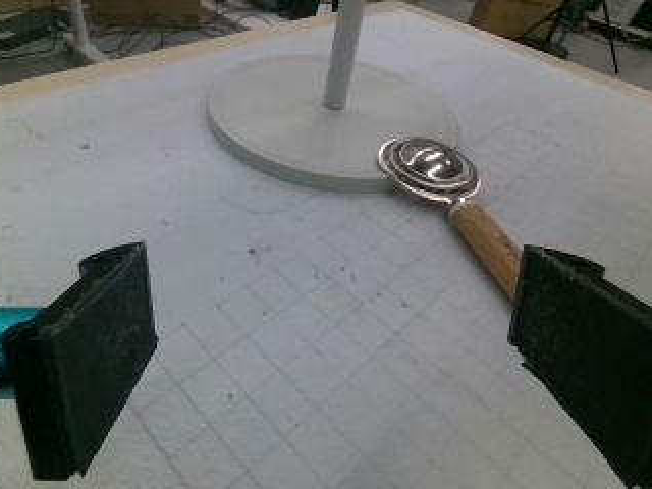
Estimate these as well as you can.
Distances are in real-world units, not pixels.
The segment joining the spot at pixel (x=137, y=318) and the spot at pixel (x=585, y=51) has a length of 312.8 cm.
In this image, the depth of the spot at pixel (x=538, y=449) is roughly 19.7 cm.
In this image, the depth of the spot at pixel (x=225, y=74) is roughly 38.4 cm.
